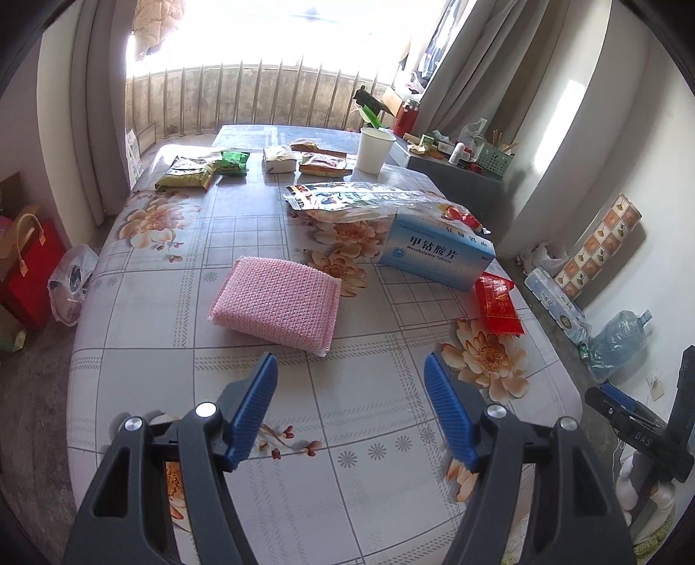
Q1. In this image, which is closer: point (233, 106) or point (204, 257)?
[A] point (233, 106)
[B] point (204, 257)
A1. [B]

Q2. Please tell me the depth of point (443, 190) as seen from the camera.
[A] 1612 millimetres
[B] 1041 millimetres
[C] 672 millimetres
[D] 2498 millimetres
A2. [B]

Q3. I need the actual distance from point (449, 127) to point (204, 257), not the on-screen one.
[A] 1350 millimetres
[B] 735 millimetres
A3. [A]

